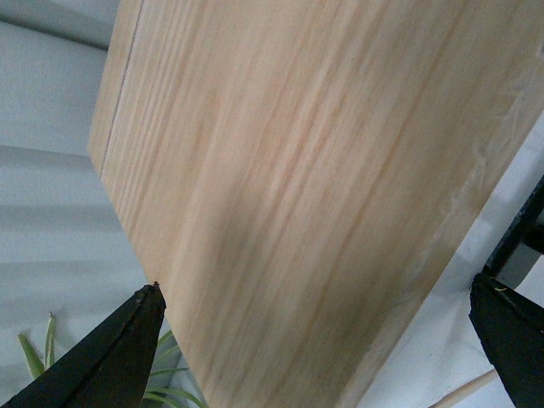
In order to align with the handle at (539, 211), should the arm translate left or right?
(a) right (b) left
(a) right
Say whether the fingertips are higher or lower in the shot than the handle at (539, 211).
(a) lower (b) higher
(a) lower
